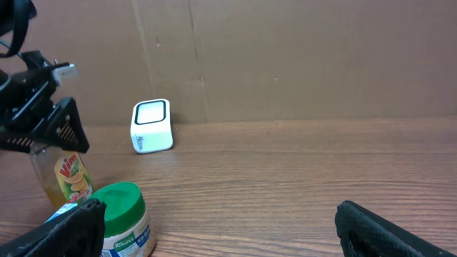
Reading the photo row by row from the bottom, which of the jar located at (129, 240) or the bottle located at (61, 170) would you reach first?
The jar.

If the image is split into two equal columns numbered 0 and 1 from the right, which holds the jar, column 0 or column 1?
Column 1.

Assuming grippers parked at each side edge of the image and the closer one picks things up, will the right gripper pick up the bottle located at (61, 170)?
No.

To move the jar toward the frame edge it is already nearest, should the wrist yaw right or left?
Right.

If the bottle located at (61, 170) were pushed directly away from the centre of the photo, which way would it move in the image, right or left?
Left.

